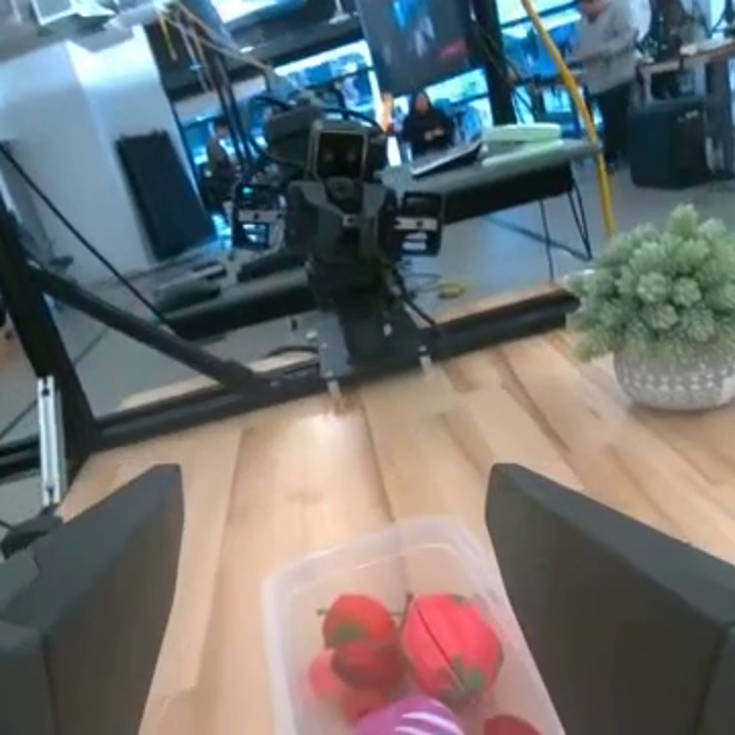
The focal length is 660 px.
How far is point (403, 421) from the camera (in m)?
0.64
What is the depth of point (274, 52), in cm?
420.9
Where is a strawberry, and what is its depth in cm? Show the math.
Position in the image: (358, 619)
Edges: (323, 623), (388, 612)
Size in the image = √((388 − 323)² + (623 − 612)²) = 66 px
Real size ≈ 3.6 cm
Depth = focal length × real size ÷ size in the image = 660 × 3.6 ÷ 66 = 36.0 cm
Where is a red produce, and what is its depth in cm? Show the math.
Position in the image: (448, 635)
Edges: (403, 650), (501, 650)
Size in the image = 501 − 403 = 98 px
Real size ≈ 4.6 cm
Depth = focal length × real size ÷ size in the image = 660 × 4.6 ÷ 98 = 31.0 cm
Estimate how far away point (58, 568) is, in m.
0.07
